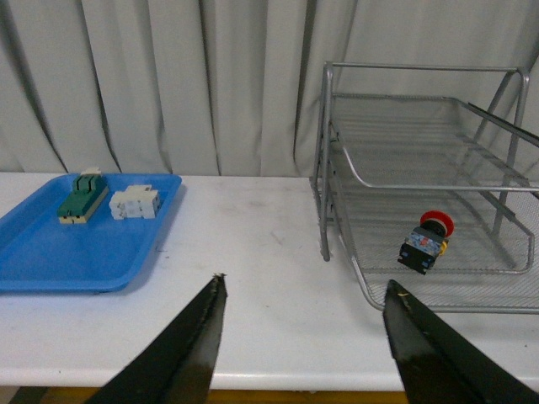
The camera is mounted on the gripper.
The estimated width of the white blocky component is 0.084 m.
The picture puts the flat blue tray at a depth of 0.520 m.
